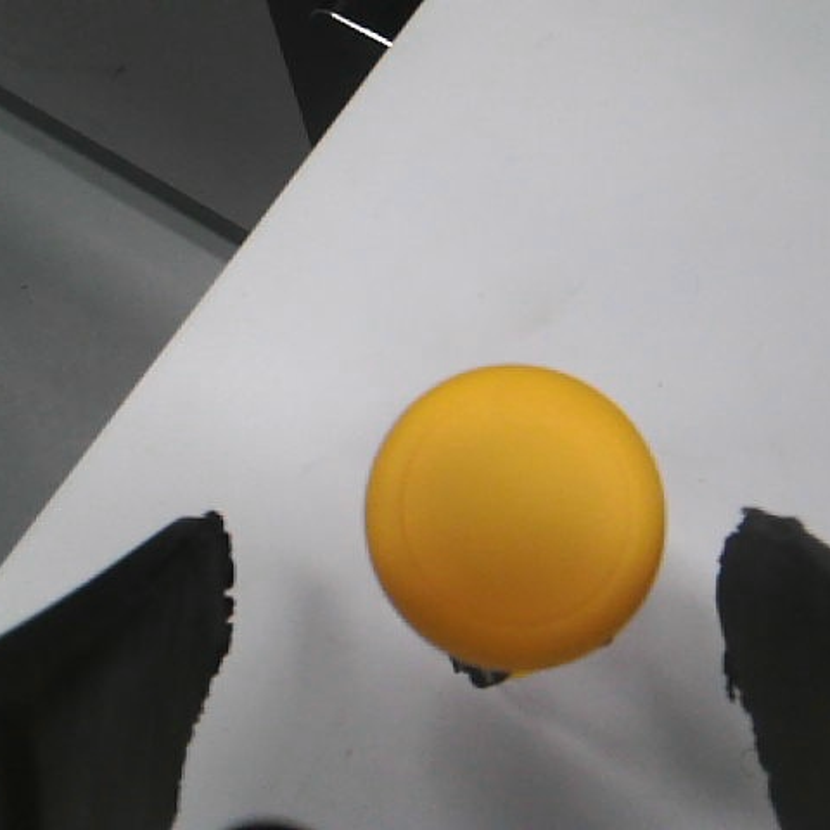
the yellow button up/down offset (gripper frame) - up by 1.8 cm
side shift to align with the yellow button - right by 0.5 cm
